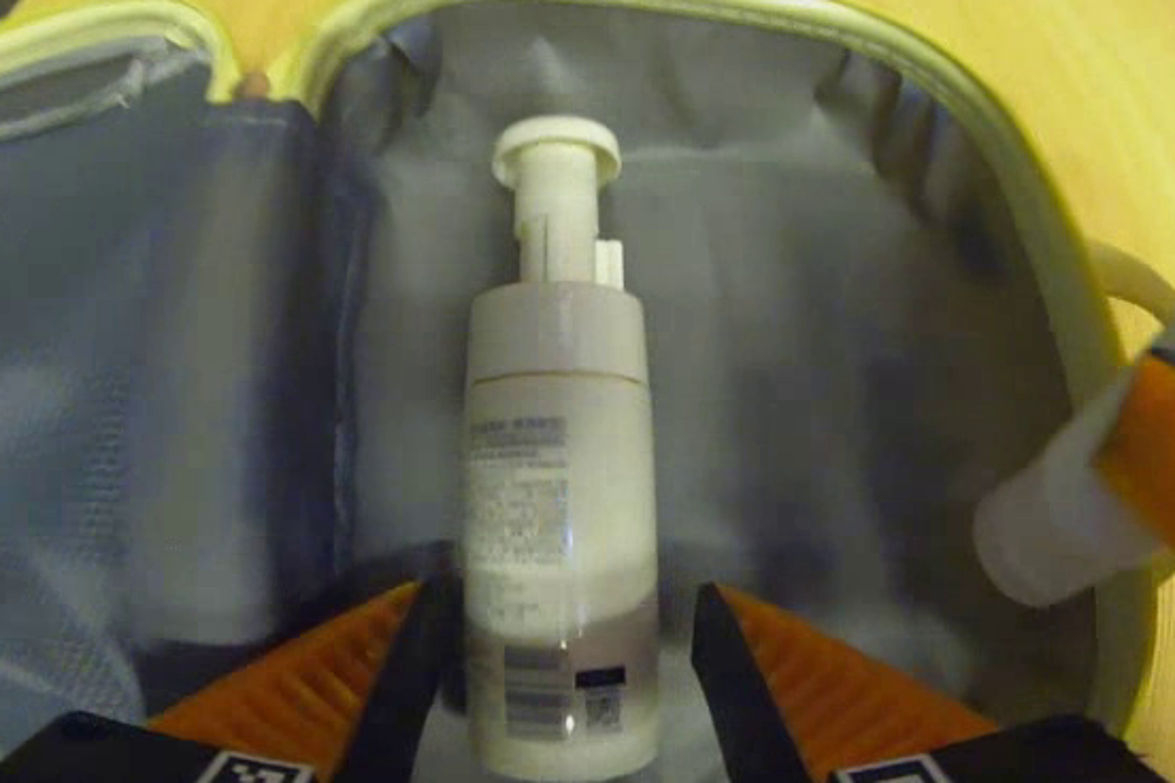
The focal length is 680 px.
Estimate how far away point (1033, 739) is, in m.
0.063
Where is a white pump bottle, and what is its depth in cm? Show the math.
Location: (558, 443)
Edges: (462, 451), (654, 451)
Size in pixels = 654 − 462 = 192 px
Real size ≈ 4.5 cm
Depth = focal length × real size / size in pixels = 680 × 4.5 / 192 = 15.9 cm
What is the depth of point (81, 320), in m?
0.174
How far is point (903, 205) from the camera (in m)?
0.238
